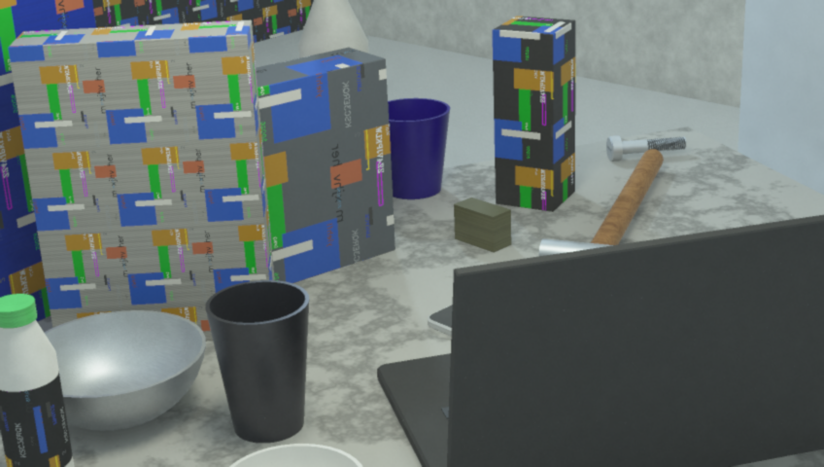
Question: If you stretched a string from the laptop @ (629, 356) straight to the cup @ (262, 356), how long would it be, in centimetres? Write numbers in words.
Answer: Twenty-eight centimetres.

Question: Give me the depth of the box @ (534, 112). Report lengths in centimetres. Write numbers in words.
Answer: One hundred forty-three centimetres.

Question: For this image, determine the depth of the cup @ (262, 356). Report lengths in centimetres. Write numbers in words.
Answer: One hundred centimetres.

